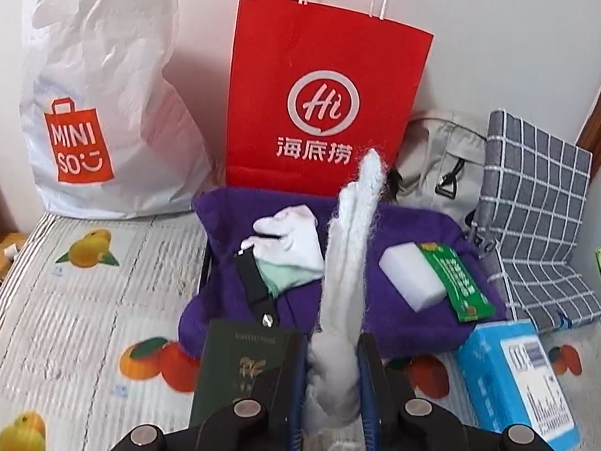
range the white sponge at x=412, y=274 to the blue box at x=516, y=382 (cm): 17
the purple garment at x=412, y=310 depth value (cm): 38
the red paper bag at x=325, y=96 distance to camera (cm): 37
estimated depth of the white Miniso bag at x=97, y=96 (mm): 238
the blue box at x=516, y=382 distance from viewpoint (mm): 270
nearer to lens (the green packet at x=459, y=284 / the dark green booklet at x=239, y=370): dark green booklet
